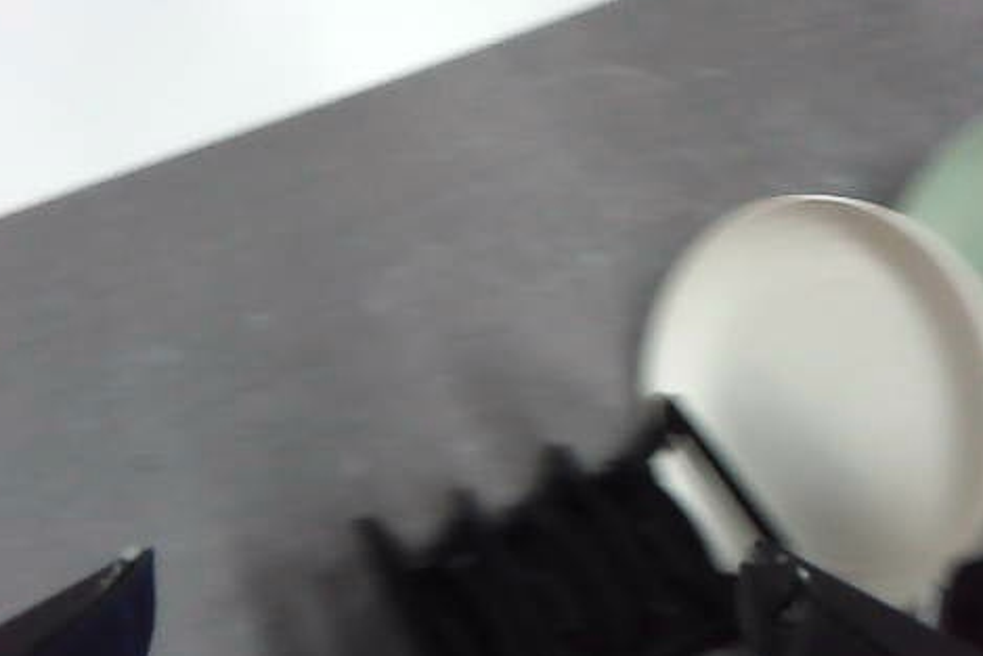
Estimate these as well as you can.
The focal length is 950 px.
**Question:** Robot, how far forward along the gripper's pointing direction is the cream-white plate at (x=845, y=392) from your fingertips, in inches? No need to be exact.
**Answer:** I'd say 12 inches.

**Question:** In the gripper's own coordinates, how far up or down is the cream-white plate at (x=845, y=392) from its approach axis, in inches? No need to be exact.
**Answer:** Shift 4 inches down.

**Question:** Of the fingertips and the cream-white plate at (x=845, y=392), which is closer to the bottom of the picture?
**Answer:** The fingertips are nearer the bottom of the picture than the cream-white plate at (x=845, y=392).

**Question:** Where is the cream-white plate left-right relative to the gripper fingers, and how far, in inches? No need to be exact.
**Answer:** That's 7 inches right.

